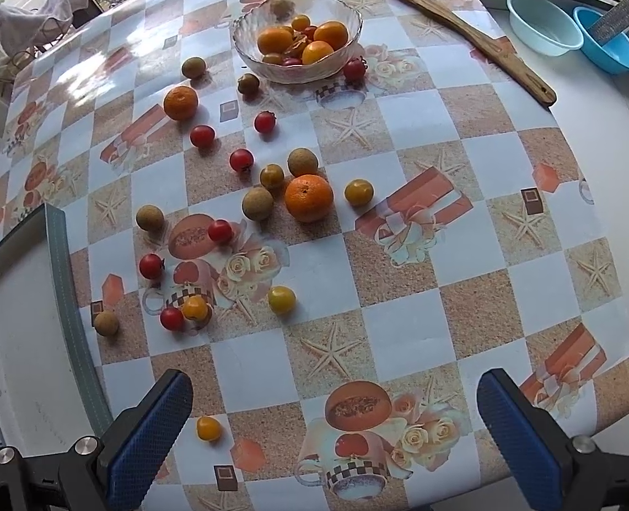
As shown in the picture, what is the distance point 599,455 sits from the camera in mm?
48

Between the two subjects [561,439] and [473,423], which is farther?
[473,423]

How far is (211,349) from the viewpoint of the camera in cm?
27.3

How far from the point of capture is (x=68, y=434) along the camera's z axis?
265 millimetres

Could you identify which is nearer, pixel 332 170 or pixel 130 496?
pixel 130 496

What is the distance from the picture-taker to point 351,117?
11.88 inches

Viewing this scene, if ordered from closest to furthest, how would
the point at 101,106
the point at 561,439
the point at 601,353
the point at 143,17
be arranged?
the point at 561,439 < the point at 601,353 < the point at 101,106 < the point at 143,17

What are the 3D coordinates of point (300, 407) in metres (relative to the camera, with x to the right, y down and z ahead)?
(-0.013, 0.122, 0.255)

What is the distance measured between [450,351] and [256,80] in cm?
31.0

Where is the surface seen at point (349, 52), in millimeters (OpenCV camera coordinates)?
(30, -191, 276)

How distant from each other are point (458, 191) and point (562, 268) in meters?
0.121

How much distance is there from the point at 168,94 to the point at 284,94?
11.9 centimetres

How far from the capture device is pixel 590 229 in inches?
9.80

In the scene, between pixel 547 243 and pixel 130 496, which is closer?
pixel 130 496

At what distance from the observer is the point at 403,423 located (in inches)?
9.46

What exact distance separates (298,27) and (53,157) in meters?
0.355

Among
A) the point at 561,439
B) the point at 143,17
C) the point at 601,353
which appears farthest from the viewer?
the point at 143,17

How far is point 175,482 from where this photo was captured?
0.809 feet

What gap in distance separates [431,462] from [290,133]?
12.46 inches

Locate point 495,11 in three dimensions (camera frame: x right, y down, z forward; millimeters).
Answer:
(705, -1007, 956)

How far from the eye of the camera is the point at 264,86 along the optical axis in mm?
320

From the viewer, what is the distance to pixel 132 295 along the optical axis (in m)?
0.291

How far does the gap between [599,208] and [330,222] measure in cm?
102.7
